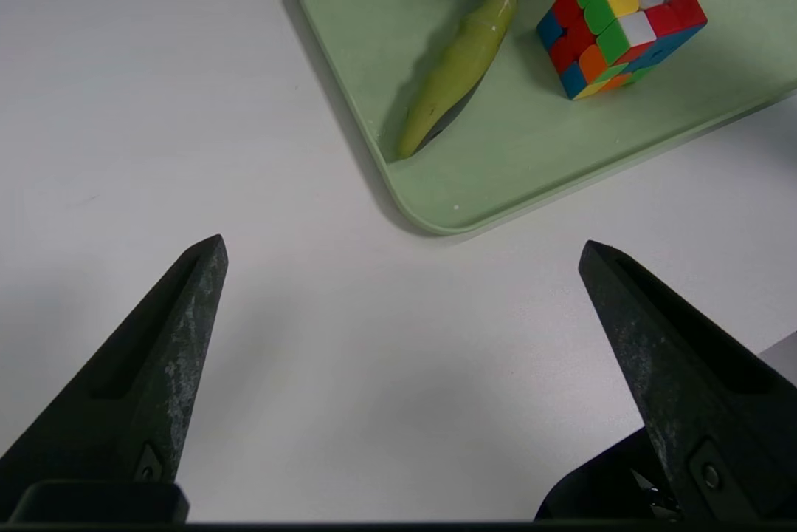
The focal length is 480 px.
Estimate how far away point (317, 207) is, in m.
0.262
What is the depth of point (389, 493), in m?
0.241
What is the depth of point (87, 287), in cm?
23.4
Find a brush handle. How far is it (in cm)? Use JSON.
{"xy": [454, 71], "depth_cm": 25.8}
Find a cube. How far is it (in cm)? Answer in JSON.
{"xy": [620, 40], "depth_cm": 25.1}
